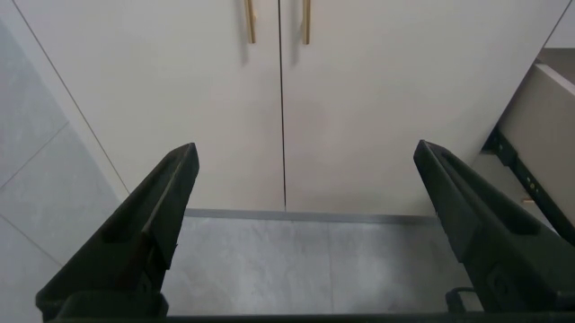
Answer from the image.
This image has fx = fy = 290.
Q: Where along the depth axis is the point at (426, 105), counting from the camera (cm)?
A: 56.1
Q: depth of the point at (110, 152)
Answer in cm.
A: 69.1
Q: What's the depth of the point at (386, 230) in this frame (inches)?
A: 36.0
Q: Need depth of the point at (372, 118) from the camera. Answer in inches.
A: 23.2
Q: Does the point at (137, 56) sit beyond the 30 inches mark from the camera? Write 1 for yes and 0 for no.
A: 0
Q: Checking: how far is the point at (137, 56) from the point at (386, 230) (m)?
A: 0.801
